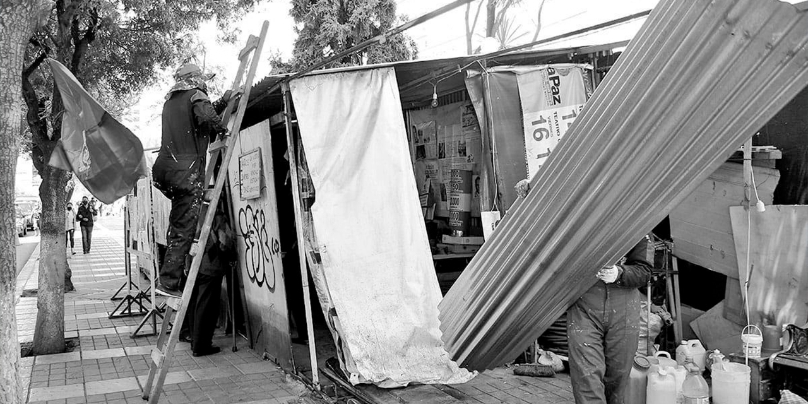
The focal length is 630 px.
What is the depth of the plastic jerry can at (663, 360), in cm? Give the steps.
Endpoints: (658, 351), (673, 368)
True span ~ 17.1 cm
Apparent span = sqrt((673 - 658)**2 + (368 - 351)**2) = 23 px
Depth = focal length * true span / apparent span = 630 * 17.1 / 23 = 468.4 cm
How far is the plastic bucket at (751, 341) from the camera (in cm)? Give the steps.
Endpoints: (752, 324), (752, 358)
True span ~ 24.8 cm
Apparent span = 358 - 324 = 34 px
Depth = focal length * true span / apparent span = 630 * 24.8 / 34 = 459.5 cm
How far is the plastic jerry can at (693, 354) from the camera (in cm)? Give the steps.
Endpoints: (700, 341), (700, 369)
True span ~ 23.9 cm
Apparent span = 369 - 341 = 28 px
Depth = focal length * true span / apparent span = 630 * 23.9 / 28 = 537.8 cm
